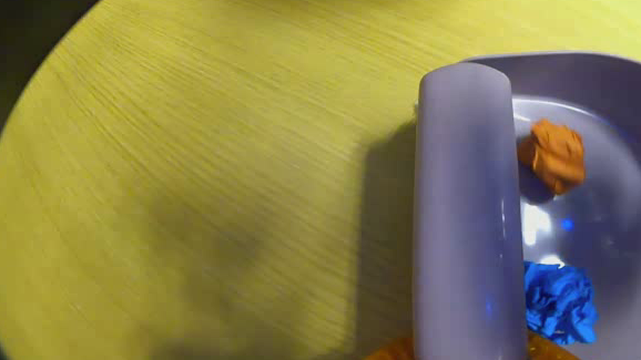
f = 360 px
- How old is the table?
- I can't tell the table's age from a photo.
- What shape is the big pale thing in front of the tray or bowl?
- It is a long, straight cylinder-like shape with a rounded top end.
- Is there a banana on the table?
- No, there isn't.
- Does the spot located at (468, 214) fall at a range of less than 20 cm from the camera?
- Yes.
